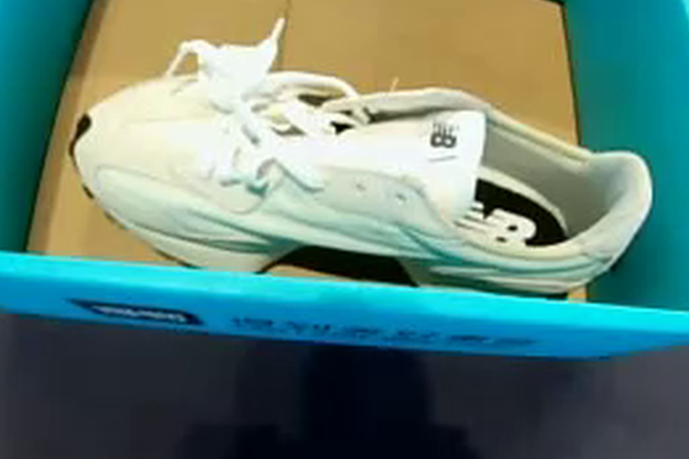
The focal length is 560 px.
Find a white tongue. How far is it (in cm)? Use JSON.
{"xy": [431, 151], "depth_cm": 21.7}
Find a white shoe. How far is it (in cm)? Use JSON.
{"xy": [230, 164], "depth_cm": 23.5}
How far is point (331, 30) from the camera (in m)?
0.348
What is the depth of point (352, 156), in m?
0.219
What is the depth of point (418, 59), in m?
0.350
